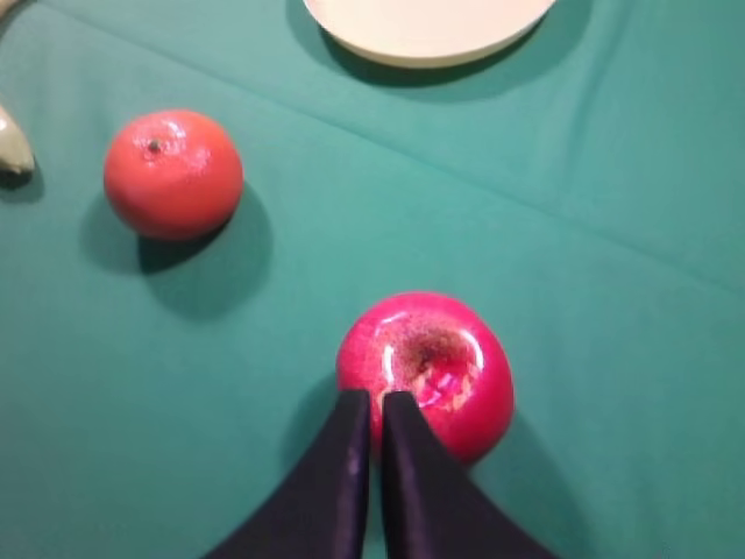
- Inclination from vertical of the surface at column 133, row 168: 74°
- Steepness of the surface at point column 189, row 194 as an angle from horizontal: 58°
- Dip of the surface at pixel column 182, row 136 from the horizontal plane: 22°
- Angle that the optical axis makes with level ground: 66°
